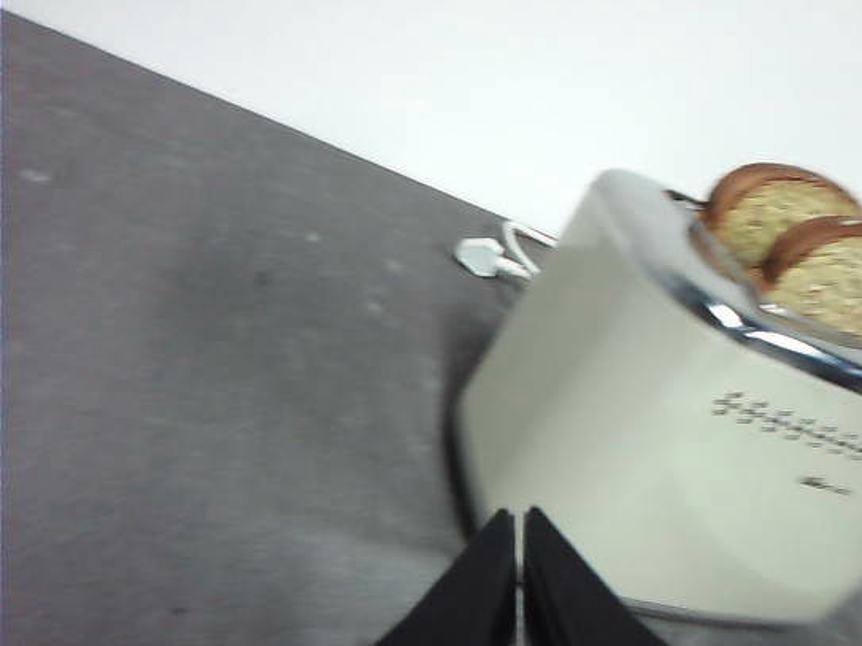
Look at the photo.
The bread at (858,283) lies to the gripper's right.
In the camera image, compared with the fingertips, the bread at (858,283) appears higher.
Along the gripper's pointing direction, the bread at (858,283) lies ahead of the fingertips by 222 mm.
